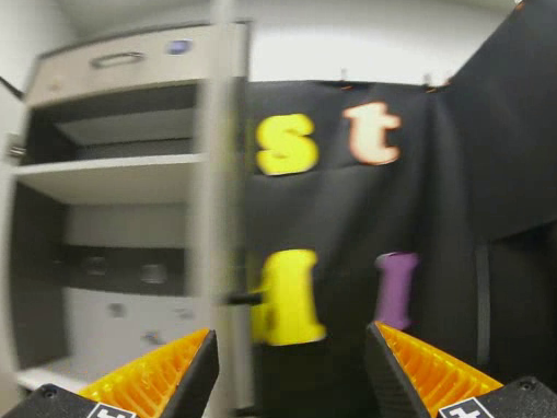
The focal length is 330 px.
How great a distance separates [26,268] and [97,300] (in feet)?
0.753

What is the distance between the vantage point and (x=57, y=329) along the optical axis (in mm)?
660

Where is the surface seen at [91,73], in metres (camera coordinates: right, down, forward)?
(-0.381, -0.315, 0.533)

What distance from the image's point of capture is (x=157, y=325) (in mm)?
739

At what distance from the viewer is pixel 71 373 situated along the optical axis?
570 mm

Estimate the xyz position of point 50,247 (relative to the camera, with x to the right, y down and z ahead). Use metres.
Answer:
(-0.596, 0.111, 0.703)

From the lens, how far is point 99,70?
0.534 m

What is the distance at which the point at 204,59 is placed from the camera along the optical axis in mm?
541

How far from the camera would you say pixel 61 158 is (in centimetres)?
71.8

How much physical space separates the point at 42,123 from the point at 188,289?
23.80 inches

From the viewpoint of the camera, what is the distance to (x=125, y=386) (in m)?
0.088

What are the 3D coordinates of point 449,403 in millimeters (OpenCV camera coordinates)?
(54, 70, 75)

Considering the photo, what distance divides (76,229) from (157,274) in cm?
27.8

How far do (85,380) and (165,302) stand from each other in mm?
319

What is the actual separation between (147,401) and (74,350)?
0.905 meters

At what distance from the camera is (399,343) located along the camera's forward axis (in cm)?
12.4

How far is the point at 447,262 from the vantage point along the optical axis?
94.2 centimetres

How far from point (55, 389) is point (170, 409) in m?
0.039
